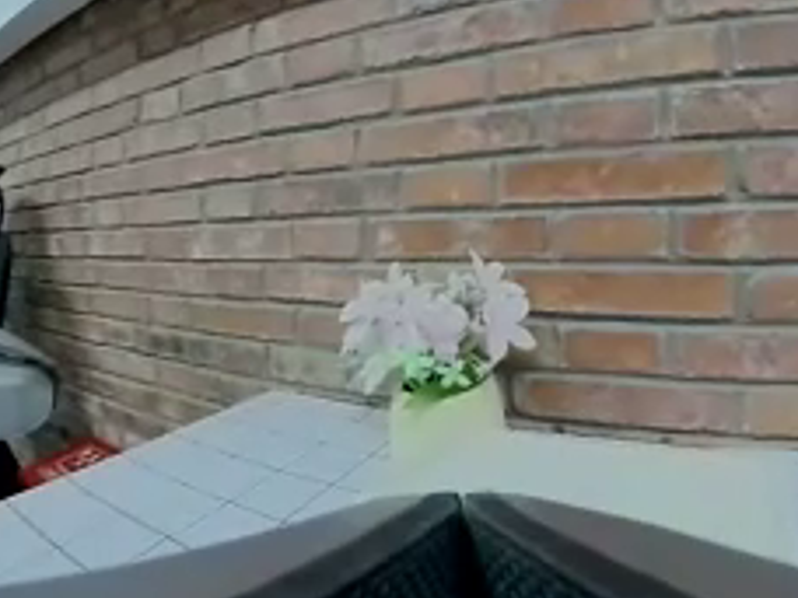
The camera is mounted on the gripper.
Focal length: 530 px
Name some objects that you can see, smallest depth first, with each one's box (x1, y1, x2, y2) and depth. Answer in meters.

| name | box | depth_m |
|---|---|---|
| white flower bouquet | [340, 252, 536, 399] | 0.488 |
| light green flower pot | [388, 378, 504, 465] | 0.494 |

